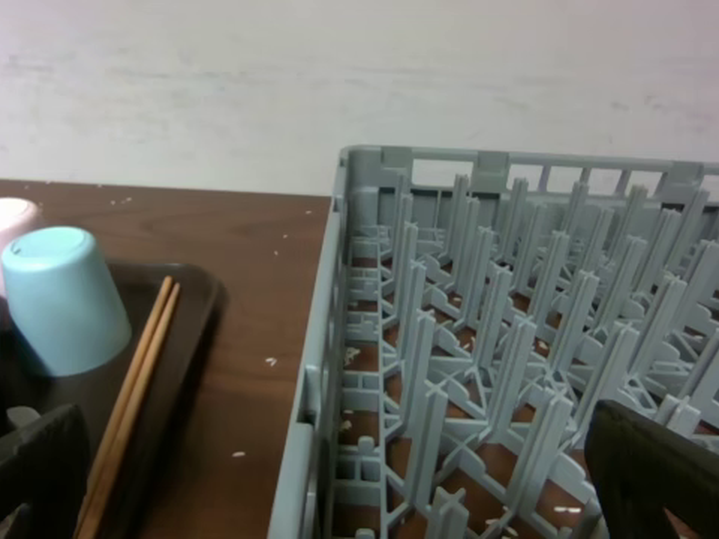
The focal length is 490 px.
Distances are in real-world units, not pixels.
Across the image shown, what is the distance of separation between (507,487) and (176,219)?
43.0cm

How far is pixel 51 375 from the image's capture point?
31.9 centimetres

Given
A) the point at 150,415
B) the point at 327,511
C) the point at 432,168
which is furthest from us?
the point at 432,168

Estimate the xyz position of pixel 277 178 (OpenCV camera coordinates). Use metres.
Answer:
(-0.102, -0.113, 0.600)

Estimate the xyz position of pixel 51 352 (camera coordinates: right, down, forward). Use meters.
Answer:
(-0.204, 0.055, 0.312)

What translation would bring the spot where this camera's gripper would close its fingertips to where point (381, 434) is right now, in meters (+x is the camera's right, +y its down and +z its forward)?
(0.016, 0.060, 0.183)

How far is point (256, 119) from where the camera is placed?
56.2cm

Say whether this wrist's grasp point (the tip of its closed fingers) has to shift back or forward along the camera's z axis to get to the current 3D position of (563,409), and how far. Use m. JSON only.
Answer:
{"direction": "forward", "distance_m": 0.115}

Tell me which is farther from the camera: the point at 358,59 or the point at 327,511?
the point at 358,59

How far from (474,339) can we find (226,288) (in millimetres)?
215

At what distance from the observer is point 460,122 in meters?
0.556

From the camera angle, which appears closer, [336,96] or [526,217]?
[526,217]

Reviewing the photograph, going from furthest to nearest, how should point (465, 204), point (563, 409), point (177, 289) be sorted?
point (465, 204), point (177, 289), point (563, 409)

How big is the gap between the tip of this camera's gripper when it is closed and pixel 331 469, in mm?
173

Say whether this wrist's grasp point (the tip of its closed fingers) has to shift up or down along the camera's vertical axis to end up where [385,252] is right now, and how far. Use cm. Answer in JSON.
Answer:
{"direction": "up", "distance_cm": 5.1}

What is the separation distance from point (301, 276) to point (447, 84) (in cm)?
27.0

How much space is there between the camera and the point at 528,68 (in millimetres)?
523

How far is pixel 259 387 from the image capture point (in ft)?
1.075

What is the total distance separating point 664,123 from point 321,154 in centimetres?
38.6

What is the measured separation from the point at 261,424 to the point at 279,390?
0.031m

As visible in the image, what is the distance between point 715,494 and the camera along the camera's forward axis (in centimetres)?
6.3

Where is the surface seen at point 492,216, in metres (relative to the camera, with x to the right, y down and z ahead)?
(0.130, -0.052, 0.485)

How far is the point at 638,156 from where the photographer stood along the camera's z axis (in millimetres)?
565

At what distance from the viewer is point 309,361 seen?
208 mm

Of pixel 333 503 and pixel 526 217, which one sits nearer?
pixel 333 503

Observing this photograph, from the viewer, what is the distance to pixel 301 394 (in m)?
0.192

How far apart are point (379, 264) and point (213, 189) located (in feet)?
0.914
